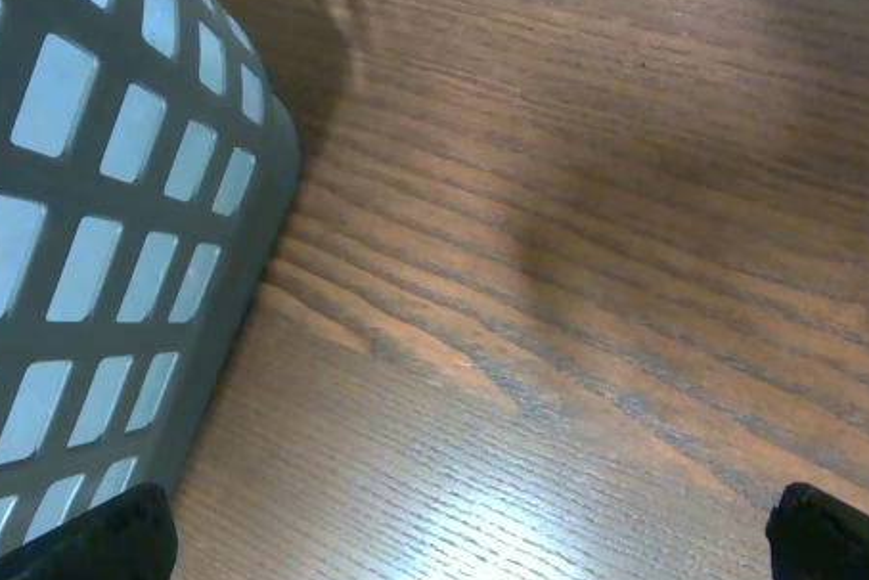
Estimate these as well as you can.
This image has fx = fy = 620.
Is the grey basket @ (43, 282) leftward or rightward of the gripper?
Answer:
Easy: left.
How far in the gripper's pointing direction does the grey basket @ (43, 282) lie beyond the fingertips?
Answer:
About 4.5 centimetres along the axis.
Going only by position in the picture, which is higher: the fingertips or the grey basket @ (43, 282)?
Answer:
In the picture, the grey basket @ (43, 282) appears higher than the fingertips.
